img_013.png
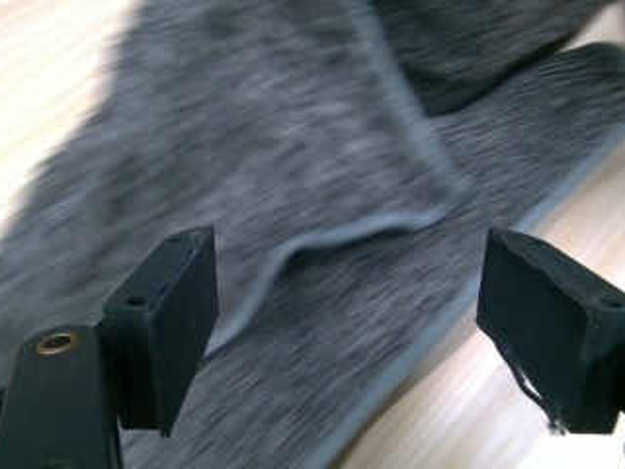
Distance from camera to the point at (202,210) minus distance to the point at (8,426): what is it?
by 11.5 cm
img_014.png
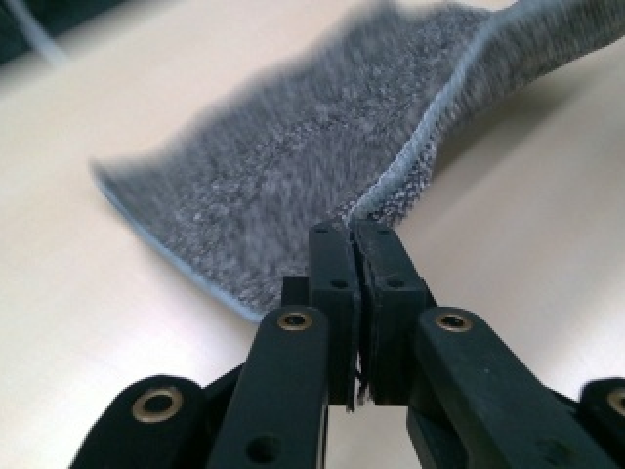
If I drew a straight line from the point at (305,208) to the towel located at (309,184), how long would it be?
About 1.6 cm apart.
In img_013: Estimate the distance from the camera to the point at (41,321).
14.1 cm.
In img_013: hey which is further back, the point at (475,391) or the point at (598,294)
The point at (475,391) is the more distant one.
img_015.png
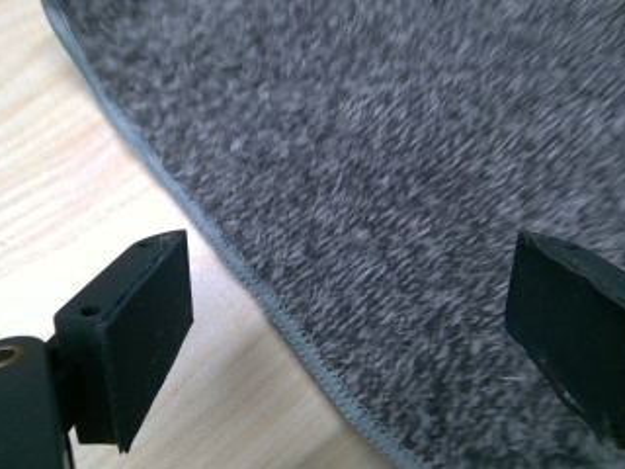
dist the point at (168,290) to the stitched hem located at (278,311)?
approx 4.4 cm
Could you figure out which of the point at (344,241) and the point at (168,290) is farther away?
The point at (344,241) sits farther back.
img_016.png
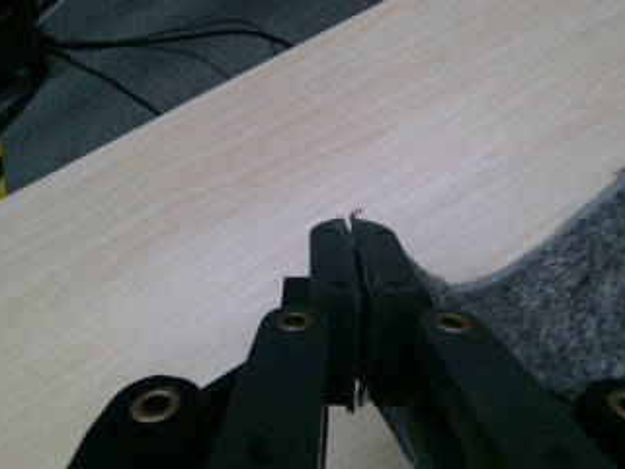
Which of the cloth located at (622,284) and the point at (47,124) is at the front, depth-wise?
the cloth located at (622,284)
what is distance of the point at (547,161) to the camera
The point at (547,161) sits about 26.8 cm away.
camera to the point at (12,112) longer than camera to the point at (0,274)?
Yes.
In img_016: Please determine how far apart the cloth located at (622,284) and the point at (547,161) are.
Roughly 8.6 cm in a straight line.
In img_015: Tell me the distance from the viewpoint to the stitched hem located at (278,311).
Roughly 12.4 cm.
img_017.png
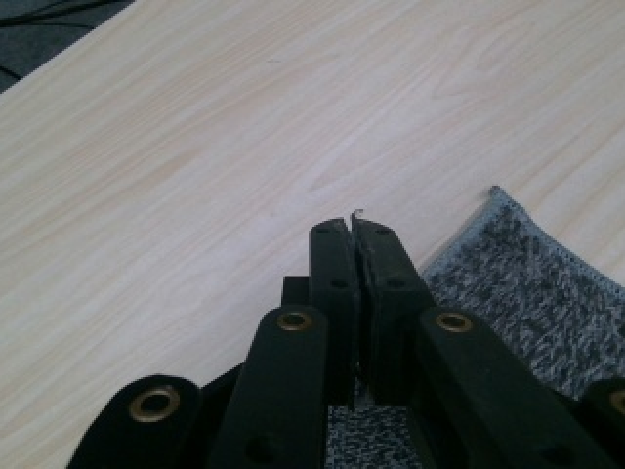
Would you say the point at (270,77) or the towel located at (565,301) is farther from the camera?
The point at (270,77) is farther.
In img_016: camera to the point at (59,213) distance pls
The depth is 31.8 cm.
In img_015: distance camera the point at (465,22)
The point at (465,22) sits about 16.3 cm away.
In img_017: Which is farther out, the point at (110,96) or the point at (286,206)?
Farther: the point at (110,96)
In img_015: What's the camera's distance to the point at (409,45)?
It's 15.9 cm away.
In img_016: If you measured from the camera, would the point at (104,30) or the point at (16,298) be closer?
It's the point at (16,298).
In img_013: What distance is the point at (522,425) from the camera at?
Approximately 12.1 cm.
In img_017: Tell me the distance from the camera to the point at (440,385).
About 6.5 cm from the camera.
